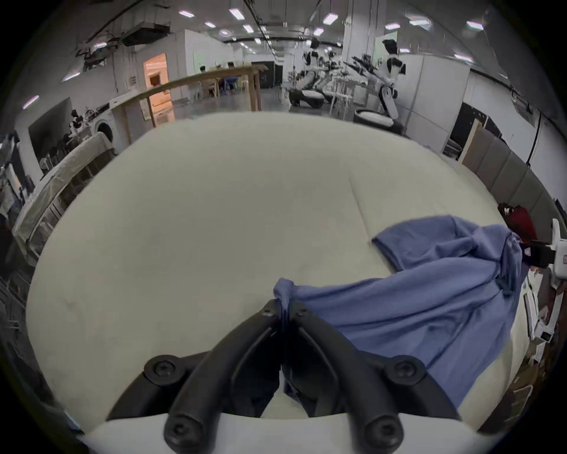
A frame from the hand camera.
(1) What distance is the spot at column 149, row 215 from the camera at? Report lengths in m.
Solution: approximately 0.225 metres
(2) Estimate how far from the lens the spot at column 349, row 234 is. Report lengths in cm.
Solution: approximately 21.7 centimetres
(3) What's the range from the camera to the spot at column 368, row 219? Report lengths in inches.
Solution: approximately 9.4 inches
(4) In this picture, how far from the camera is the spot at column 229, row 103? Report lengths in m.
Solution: approximately 3.510 metres
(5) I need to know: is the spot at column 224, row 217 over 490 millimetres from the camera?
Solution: no
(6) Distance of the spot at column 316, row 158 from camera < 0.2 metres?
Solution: no
